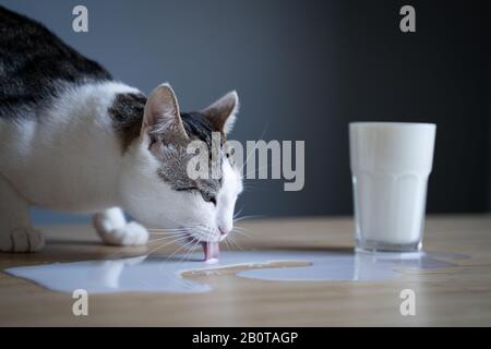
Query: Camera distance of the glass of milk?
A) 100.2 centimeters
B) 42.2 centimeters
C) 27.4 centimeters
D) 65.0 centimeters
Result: A
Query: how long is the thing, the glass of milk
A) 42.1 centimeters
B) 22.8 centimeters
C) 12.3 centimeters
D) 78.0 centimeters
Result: C
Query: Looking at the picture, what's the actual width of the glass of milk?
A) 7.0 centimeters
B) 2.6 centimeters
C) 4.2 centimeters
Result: A
